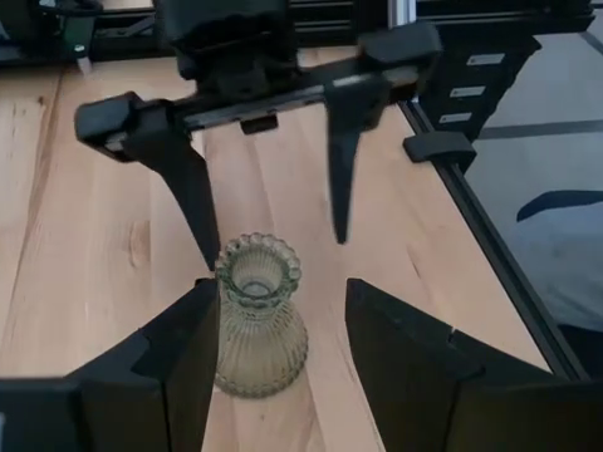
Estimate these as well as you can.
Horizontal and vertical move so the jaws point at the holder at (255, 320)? 0.7 centimetres to the left, then 5.7 centimetres down.
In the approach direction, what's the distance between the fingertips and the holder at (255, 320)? ~8.0 centimetres.
